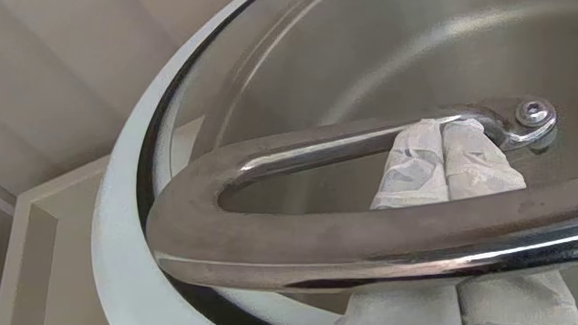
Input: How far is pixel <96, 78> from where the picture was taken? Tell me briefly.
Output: Estimated at 50.4 centimeters.
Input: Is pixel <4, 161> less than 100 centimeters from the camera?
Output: Yes.
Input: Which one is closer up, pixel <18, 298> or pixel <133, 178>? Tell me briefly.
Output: Pixel <133, 178> is closest.
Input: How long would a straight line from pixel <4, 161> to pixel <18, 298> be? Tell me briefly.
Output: 13.5 centimeters or so.
